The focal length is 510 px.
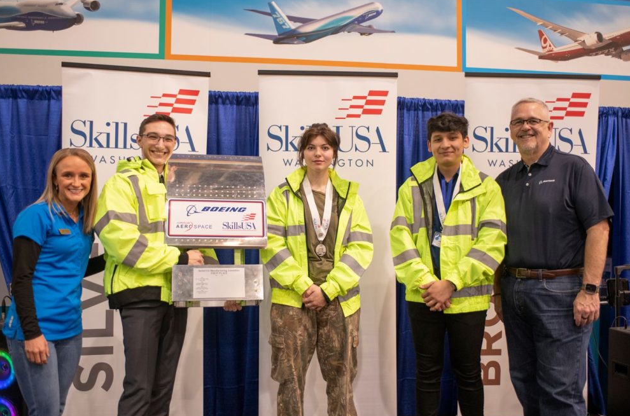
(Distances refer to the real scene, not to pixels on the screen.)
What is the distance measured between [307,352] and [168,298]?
777 millimetres

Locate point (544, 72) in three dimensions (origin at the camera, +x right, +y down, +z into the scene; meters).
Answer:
(2.04, -1.21, 4.56)

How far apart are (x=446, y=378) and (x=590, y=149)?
6.49 ft

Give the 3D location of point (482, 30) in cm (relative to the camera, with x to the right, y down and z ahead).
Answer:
(148, -157, 454)

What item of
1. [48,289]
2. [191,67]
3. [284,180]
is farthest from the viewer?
[191,67]

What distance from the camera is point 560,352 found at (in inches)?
97.2

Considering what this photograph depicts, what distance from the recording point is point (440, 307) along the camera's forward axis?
2533 millimetres

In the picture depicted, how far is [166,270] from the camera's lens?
2.28 metres

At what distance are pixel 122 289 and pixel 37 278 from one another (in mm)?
344

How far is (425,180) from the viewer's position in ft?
9.07

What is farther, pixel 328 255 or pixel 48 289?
pixel 328 255

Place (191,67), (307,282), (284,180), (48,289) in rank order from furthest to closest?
(191,67), (284,180), (307,282), (48,289)

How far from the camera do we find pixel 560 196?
2.51m

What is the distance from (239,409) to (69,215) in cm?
222

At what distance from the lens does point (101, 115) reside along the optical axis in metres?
3.31

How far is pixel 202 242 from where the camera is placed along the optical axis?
2224mm

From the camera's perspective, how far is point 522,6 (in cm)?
462

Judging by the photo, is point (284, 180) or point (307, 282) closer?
point (307, 282)

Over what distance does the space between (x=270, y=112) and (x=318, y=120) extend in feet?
1.05

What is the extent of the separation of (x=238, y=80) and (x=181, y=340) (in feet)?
7.99

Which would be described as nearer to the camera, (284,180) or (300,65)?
(284,180)

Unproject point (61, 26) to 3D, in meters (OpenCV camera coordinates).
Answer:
(-2.04, -1.46, 4.11)

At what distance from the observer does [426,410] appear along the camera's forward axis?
260 cm
